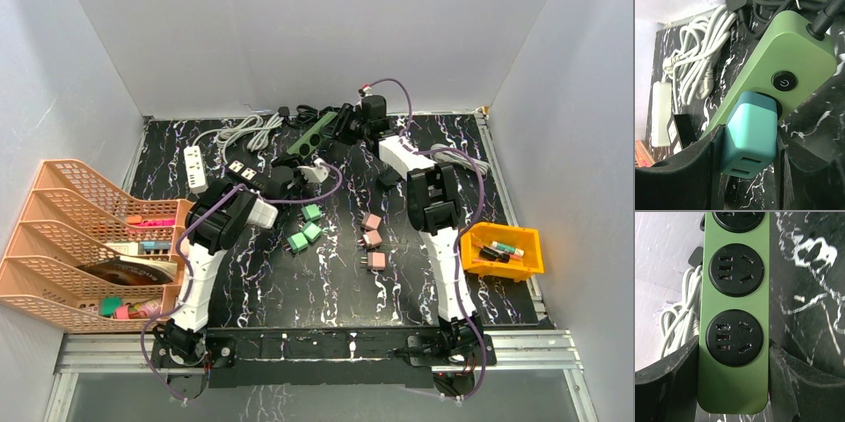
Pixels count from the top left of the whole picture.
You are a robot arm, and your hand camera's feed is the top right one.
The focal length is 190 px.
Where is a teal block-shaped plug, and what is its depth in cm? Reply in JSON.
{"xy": [750, 133], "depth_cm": 11.1}
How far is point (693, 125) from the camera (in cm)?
37.8
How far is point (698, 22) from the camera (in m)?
0.320
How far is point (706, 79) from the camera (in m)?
0.309
